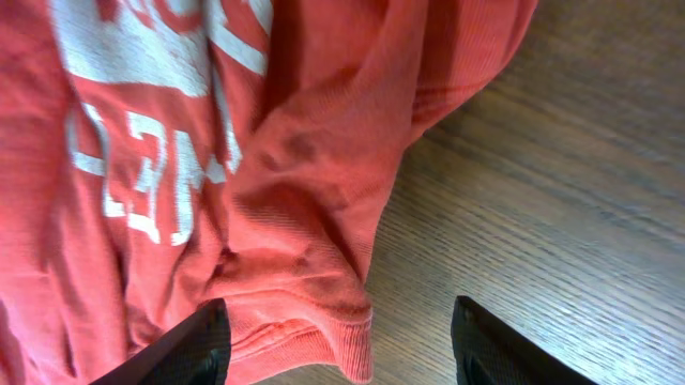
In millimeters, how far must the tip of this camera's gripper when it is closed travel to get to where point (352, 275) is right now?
14

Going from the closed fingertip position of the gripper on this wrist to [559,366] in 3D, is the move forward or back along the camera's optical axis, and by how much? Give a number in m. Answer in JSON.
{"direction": "back", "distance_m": 0.036}

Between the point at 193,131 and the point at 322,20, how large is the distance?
4.6 cm

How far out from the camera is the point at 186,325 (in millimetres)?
76

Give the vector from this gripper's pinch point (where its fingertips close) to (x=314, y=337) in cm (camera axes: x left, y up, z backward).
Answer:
(1.0, -2.2, -3.9)

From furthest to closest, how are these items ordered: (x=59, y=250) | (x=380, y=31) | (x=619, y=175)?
(x=59, y=250)
(x=619, y=175)
(x=380, y=31)

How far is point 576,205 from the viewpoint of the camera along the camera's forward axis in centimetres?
10.2

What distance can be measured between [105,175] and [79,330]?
70 millimetres

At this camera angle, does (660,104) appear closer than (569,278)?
Yes

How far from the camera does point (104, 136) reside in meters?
0.113

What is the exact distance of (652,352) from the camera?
11.0 centimetres

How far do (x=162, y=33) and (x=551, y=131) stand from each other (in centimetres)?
10.7

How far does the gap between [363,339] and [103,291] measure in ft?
0.333

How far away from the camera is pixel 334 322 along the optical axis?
0.107 metres

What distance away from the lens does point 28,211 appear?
0.386ft

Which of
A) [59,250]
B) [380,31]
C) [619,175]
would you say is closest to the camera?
[380,31]

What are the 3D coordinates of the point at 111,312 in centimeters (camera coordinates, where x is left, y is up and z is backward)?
(9.1, -4.7, -13.6)

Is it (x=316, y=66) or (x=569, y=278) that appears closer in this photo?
(x=316, y=66)

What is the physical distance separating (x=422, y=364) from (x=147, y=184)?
0.393 ft

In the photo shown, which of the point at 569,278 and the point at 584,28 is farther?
the point at 569,278

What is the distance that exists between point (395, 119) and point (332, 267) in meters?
0.048

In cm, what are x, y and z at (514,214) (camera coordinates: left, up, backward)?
(-5.3, -0.7, -10.8)

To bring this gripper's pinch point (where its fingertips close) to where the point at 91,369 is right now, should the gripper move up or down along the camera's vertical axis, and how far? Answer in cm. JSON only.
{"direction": "down", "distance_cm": 4.2}

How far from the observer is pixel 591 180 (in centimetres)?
9.9

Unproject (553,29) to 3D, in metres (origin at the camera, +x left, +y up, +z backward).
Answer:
(-0.055, 0.043, -0.090)

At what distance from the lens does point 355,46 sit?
80mm

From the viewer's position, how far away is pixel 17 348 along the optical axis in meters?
0.166
